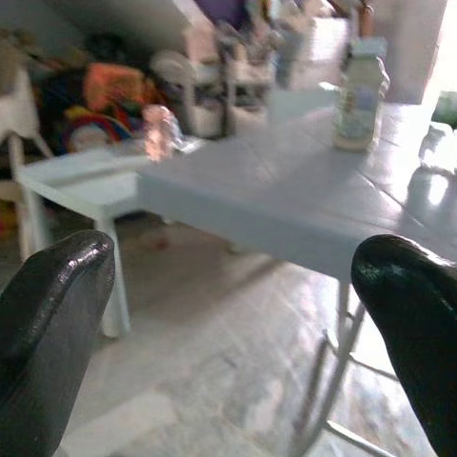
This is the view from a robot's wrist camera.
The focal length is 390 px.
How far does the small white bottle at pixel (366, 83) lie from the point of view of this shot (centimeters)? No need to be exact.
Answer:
roughly 48 cm
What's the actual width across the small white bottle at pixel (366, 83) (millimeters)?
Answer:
roughly 54 mm
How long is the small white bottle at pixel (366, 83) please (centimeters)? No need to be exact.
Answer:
roughly 14 cm
